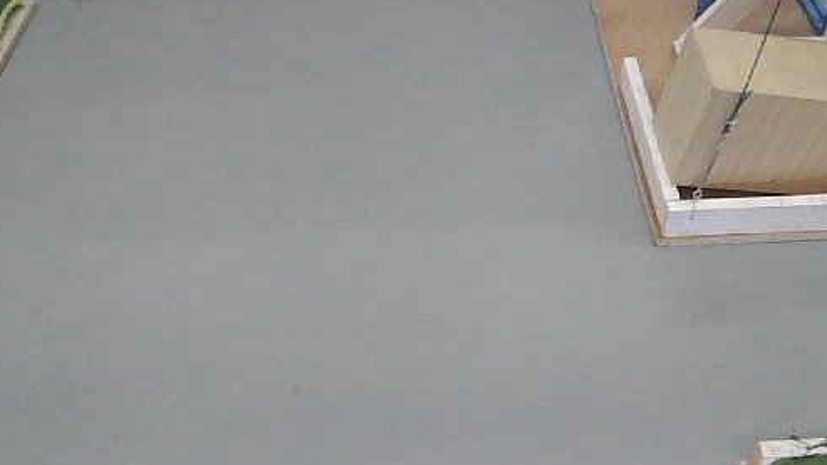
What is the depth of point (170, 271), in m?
1.748
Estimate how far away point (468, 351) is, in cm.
157.2
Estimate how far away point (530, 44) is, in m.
2.258
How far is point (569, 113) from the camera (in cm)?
207.6
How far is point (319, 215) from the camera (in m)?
1.816
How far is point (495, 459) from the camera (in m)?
1.434
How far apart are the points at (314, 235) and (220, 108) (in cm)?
53.0
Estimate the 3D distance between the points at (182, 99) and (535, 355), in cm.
121.3
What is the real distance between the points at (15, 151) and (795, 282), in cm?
180.7
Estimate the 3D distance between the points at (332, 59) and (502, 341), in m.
1.018
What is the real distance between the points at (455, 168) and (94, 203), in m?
0.823
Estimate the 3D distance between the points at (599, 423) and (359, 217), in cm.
71.9
